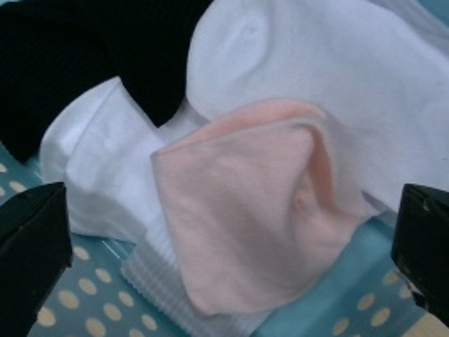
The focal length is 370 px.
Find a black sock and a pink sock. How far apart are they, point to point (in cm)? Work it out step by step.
Black sock: pixel (71, 42), depth ≈ 18.6 cm
Pink sock: pixel (248, 201), depth ≈ 13.8 cm
Gap across the image ≈ 11.4 cm
Depth gap = 18.6 - 13.8 = 4.8 cm
Straight-line distance = √(gap across the image² + depth gap²) = √(11.4² + 4.8²) = 12.4 cm
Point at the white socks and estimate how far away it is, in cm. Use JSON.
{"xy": [367, 83], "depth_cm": 14.7}
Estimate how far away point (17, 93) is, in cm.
19.2
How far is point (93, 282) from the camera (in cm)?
16.1
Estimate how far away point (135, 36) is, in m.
0.171
